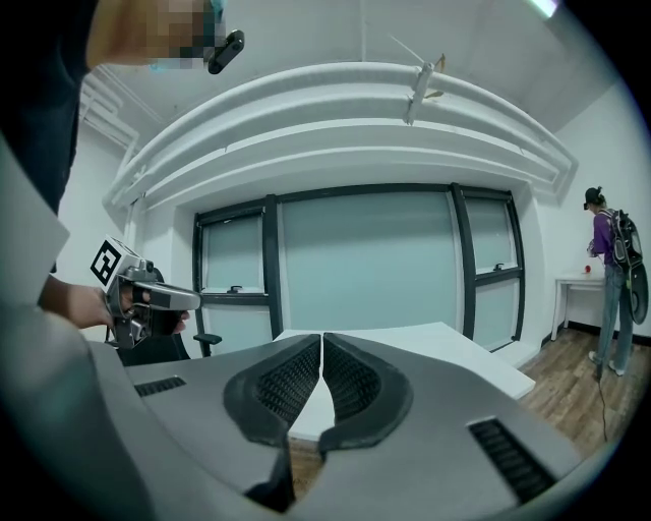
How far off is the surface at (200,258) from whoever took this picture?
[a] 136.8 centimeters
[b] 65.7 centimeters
[a] 136.8 centimeters

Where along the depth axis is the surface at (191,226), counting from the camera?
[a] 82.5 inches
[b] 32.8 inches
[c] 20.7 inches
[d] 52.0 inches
[d] 52.0 inches

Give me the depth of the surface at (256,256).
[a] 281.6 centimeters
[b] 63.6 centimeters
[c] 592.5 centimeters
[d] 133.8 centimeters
[d] 133.8 centimeters

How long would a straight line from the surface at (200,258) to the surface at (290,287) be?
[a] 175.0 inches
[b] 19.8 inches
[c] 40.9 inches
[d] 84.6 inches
[c] 40.9 inches

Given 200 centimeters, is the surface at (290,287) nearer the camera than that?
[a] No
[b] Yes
[b] Yes

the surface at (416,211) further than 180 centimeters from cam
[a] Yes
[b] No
[b] No

